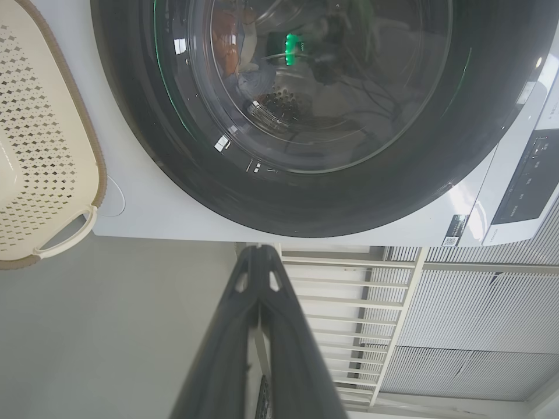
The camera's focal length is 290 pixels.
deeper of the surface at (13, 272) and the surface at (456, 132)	The surface at (13, 272).
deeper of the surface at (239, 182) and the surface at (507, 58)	The surface at (239, 182).
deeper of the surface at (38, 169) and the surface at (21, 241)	The surface at (38, 169).
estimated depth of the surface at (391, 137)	35.7 cm.
